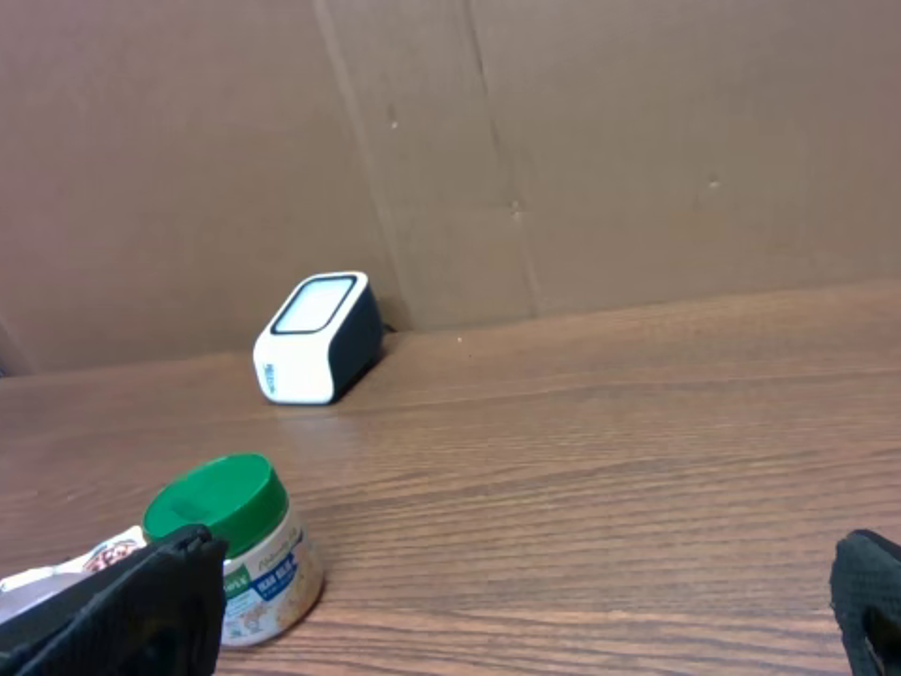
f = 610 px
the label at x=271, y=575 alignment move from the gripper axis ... left by 14.4 cm; down by 17.5 cm
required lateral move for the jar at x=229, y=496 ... left
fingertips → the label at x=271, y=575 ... 28.0 cm
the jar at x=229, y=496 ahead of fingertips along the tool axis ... 17.7 cm
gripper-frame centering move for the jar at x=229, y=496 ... left by 16.3 cm; down by 13.5 cm
